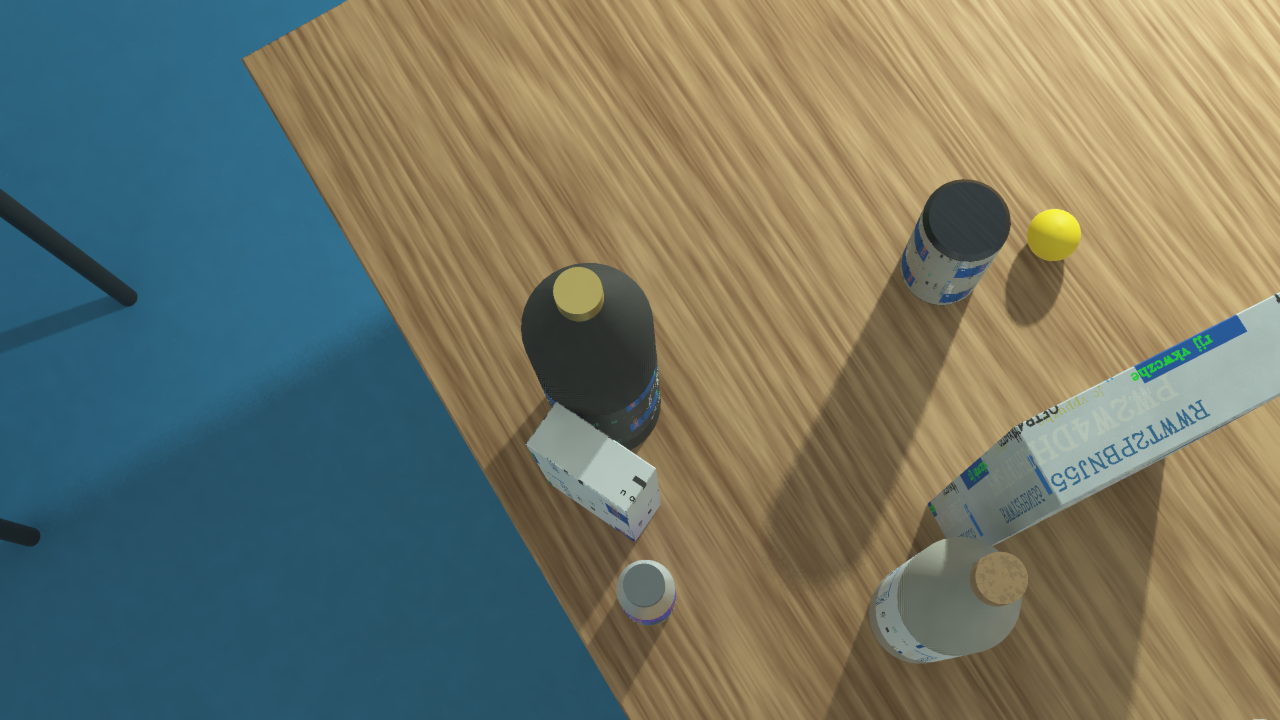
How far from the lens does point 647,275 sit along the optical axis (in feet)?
3.79

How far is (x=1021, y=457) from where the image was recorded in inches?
32.19

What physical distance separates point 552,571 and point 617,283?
31.1cm

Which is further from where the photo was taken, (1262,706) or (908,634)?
(1262,706)

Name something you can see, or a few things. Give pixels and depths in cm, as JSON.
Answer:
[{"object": "bottle", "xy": [646, 592], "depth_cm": 97.0}, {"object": "can", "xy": [954, 241], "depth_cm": 102.6}]

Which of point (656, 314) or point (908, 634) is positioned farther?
point (656, 314)

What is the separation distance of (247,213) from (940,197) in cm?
136.5

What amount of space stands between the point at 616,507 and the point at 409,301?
1.041 feet

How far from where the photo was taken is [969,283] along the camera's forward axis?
1.09m

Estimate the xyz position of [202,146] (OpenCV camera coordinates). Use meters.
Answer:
(-0.685, -0.334, 2.143)

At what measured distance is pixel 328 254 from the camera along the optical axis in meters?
2.09

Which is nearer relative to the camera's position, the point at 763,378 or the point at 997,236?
the point at 997,236

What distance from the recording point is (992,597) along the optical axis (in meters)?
0.79

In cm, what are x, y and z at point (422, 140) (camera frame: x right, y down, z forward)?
(-19.0, -19.2, 119.5)

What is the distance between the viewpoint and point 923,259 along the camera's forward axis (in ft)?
3.50

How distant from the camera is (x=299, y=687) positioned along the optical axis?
75.97 inches

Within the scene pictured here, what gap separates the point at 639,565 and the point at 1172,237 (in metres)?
0.54

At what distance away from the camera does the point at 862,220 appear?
1.16 meters
